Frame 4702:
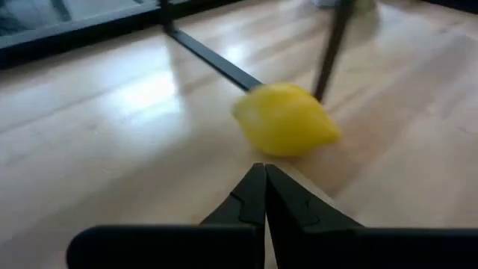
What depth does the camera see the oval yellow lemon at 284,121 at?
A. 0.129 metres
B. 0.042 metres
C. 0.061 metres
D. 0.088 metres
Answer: A. 0.129 metres
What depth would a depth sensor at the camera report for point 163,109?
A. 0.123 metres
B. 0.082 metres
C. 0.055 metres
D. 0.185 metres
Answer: D. 0.185 metres
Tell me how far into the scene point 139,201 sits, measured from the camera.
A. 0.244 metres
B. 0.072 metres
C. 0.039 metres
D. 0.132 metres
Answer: D. 0.132 metres
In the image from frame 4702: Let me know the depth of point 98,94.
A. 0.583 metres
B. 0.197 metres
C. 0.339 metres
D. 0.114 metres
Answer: B. 0.197 metres
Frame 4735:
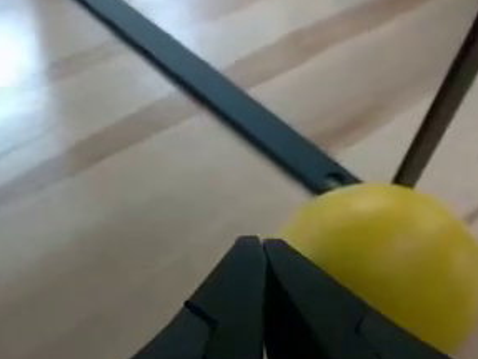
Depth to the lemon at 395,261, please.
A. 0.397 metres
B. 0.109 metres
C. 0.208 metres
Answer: B. 0.109 metres
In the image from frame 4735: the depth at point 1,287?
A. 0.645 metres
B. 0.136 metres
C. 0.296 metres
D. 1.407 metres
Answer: B. 0.136 metres
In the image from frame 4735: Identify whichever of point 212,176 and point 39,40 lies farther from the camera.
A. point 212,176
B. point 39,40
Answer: B. point 39,40
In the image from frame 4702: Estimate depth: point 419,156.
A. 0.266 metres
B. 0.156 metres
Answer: B. 0.156 metres
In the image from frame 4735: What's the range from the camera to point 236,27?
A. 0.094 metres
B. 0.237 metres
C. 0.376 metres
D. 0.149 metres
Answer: B. 0.237 metres
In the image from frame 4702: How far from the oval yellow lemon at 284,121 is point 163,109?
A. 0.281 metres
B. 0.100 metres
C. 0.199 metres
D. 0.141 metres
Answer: B. 0.100 metres
